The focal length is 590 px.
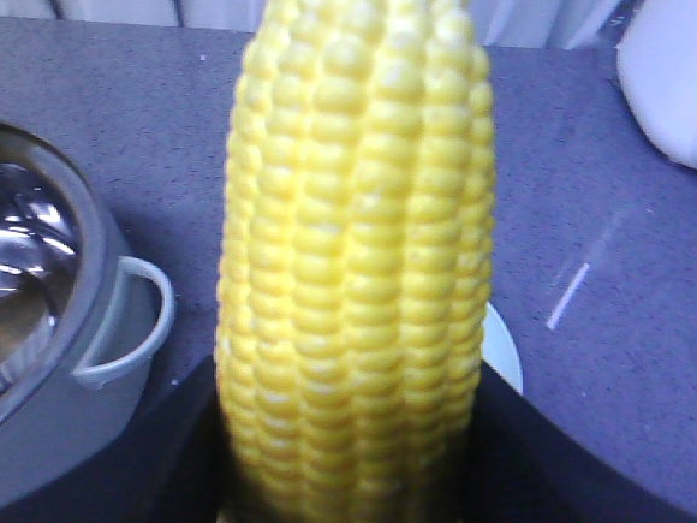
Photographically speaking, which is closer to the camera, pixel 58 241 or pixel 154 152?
pixel 58 241

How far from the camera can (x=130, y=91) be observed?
0.590 m

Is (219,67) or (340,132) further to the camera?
(219,67)

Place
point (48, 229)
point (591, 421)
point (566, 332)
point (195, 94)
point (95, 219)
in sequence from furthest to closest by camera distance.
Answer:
point (195, 94)
point (566, 332)
point (591, 421)
point (48, 229)
point (95, 219)

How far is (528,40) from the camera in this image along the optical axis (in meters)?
0.660

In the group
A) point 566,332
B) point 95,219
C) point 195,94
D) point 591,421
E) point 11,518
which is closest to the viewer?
point 11,518

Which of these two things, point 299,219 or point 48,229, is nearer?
point 299,219

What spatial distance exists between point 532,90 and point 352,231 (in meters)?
0.604

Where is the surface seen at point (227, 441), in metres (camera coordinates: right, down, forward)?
(-0.017, 0.025, 0.085)

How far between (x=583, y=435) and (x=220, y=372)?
1.270 ft

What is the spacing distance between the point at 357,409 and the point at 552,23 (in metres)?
0.659

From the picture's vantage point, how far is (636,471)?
16.19 inches

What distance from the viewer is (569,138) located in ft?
1.931

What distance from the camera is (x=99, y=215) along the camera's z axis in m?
0.343

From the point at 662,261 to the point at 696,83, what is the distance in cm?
15.0

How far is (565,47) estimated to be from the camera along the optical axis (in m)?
0.666

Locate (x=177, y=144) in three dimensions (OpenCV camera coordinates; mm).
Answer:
(-158, -108, 555)

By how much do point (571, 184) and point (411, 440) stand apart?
1.686ft

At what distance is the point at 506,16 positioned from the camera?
0.633 meters

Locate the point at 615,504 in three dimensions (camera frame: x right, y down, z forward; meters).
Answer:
(0.032, 0.029, 0.072)

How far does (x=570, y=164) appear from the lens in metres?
0.570

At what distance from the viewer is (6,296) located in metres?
0.424
